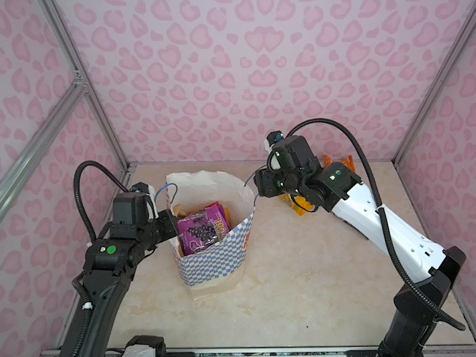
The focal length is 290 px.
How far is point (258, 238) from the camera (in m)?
1.001
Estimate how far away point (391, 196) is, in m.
1.132
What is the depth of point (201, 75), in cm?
96.6
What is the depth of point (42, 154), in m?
0.729
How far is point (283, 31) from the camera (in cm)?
87.4
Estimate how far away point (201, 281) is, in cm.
78.4
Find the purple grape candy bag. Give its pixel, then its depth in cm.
(196, 231), 79.6 cm
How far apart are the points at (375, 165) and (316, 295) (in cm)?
64.5
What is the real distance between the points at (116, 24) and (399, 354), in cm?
112.6
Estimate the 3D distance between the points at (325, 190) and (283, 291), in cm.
49.1
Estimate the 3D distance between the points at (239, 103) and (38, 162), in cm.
64.9
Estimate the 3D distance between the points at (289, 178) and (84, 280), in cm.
41.3
